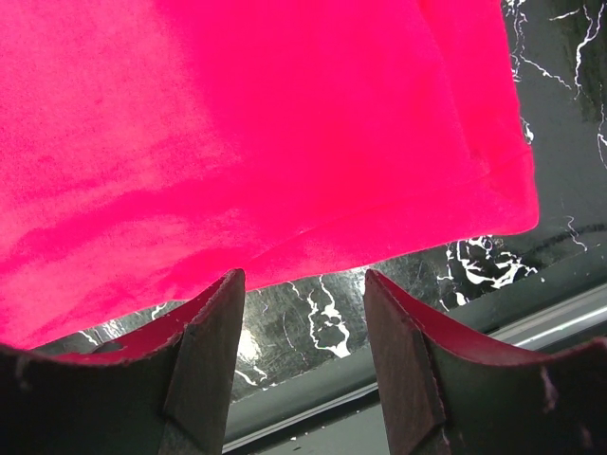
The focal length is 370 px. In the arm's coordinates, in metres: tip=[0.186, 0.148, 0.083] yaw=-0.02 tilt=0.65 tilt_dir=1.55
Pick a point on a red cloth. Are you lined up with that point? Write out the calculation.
Red cloth: pixel (188, 141)
Going straight down, the gripper lands at: (304, 244)
Gap right in the picture ≈ -0.063 m
Gap up in the picture ≈ 0.055 m
Picture right, in the arm's axes = (cos(yaw), sin(yaw)) = (cos(-0.02), sin(-0.02)) = (1.000, -0.020)
Picture up, in the arm's axes = (-sin(yaw), cos(yaw)) = (0.020, 1.000)
Move = gap right * picture right + gap up * picture up = -0.063 * (1.000, -0.020) + 0.055 * (0.020, 1.000) = (-0.062, 0.056) m
Target = tip + move = (0.186, 0.148) + (-0.062, 0.056) = (0.124, 0.204) m
Length of the move = sqrt((-0.062)^2 + 0.056^2) = 0.084 m
Lined up (within 0.02 m)? 0.084 >= 0.02, so no
